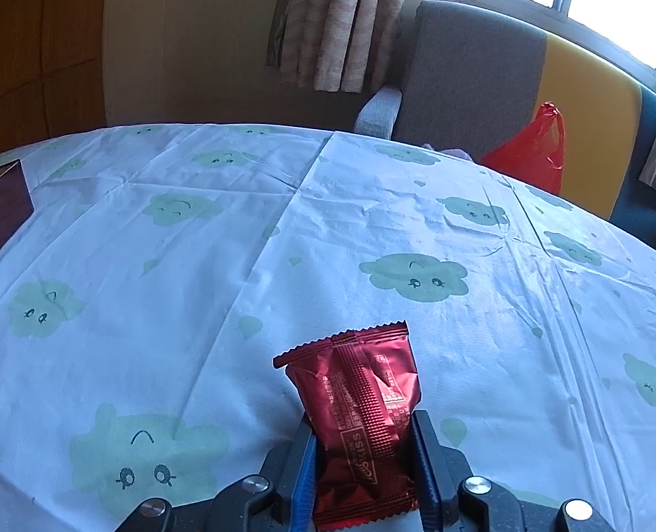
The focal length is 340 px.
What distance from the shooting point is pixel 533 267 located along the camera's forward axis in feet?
0.72

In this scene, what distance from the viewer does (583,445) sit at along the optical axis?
0.11 m

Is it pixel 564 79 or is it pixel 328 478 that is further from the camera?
pixel 564 79

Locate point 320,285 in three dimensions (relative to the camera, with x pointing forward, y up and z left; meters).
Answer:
(0.181, -0.010, 0.004)

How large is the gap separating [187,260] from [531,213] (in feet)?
1.00

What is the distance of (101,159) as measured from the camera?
1.046 ft

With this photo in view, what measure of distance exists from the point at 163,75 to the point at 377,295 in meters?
1.60

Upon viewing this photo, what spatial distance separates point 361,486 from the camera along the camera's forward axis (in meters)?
0.09

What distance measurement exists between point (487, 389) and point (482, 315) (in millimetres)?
51

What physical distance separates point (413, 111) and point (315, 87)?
0.931ft

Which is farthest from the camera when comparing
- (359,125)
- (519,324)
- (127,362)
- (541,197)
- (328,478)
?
(359,125)

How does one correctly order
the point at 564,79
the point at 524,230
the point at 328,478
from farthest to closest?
the point at 564,79 → the point at 524,230 → the point at 328,478

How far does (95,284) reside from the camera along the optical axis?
0.17 metres

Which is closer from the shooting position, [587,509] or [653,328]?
[587,509]

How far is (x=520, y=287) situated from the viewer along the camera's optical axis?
0.20 meters

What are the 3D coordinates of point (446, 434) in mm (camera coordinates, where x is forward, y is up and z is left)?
(116, -65, -46)

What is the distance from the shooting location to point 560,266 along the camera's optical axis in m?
0.23

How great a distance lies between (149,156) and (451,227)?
0.995ft

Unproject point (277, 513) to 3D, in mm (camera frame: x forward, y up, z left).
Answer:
(63, -55, 13)

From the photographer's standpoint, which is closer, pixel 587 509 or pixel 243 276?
pixel 587 509

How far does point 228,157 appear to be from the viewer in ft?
1.04

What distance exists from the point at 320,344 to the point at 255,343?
39 mm

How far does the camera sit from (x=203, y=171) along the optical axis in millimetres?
289
